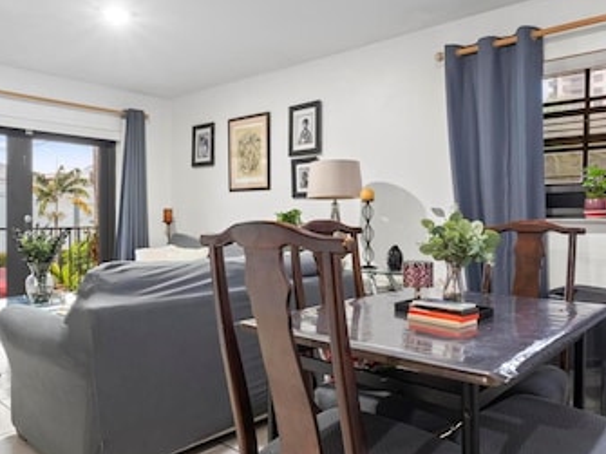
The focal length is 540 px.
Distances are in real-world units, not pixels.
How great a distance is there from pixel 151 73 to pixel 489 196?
3.15m

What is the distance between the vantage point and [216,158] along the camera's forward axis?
5.32 m

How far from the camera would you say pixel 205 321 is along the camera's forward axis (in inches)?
92.1

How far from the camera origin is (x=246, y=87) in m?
5.04

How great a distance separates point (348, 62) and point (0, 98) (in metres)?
2.94

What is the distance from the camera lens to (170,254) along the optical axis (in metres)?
5.01

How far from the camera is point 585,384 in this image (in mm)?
2511

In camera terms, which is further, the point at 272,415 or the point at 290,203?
the point at 290,203

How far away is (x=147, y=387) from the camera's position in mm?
2150

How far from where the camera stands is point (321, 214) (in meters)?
4.50

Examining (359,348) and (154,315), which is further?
(154,315)

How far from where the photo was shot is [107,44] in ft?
13.2

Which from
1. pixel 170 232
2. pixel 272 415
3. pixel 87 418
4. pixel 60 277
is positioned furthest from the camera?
pixel 170 232

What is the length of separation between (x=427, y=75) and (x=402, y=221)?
104cm

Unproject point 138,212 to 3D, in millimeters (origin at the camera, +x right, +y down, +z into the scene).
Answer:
(-1674, -142, 5409)

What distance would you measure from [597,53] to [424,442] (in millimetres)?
2698

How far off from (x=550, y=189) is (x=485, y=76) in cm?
80

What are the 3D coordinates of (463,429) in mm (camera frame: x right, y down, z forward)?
(364, 461, 1225)

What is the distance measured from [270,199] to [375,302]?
2.92m

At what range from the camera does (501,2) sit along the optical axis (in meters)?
3.35

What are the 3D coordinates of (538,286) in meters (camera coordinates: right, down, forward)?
(1.02, 0.26, 2.38)

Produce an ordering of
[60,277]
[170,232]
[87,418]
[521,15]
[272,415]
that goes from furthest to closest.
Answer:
[170,232] > [60,277] > [521,15] > [87,418] > [272,415]

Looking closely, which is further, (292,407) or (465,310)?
(465,310)
